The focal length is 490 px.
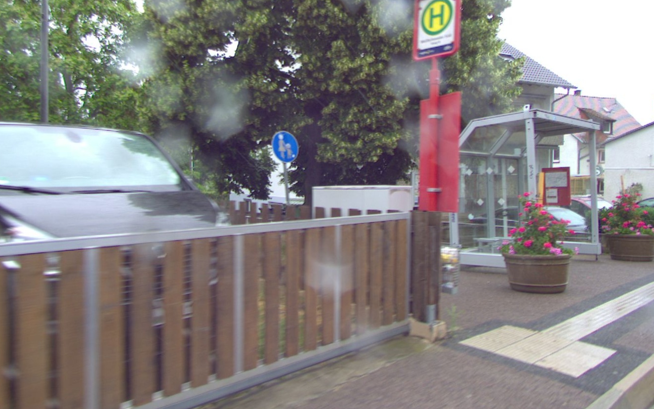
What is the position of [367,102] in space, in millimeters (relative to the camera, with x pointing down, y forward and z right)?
(-2049, 10349, 817)

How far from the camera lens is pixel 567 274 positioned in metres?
7.85

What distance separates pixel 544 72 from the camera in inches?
1118

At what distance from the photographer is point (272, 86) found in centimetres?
1183

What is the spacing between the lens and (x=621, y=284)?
23.0 ft

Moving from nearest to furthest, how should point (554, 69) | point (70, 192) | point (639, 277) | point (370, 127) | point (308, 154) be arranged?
point (70, 192), point (639, 277), point (370, 127), point (308, 154), point (554, 69)

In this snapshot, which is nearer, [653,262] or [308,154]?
[653,262]

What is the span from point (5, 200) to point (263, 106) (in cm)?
900

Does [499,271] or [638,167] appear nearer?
[499,271]

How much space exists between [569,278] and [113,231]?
22.1 ft

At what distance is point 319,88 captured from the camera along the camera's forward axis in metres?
10.7

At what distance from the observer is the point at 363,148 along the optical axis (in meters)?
10.4

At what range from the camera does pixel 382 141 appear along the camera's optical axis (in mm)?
10290

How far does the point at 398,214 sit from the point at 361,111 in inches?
248

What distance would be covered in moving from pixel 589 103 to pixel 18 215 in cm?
5513

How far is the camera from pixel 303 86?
12.2 m

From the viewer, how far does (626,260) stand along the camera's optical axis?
9.79m

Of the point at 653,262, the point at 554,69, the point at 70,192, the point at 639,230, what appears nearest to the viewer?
the point at 70,192

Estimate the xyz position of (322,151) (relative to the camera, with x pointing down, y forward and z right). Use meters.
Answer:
(-1.10, 10.60, -0.11)

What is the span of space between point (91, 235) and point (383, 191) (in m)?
3.14

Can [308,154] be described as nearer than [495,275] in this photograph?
No

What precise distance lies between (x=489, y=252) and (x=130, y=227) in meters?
6.87

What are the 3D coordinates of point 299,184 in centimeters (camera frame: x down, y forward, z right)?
(-55, 1378, -81)
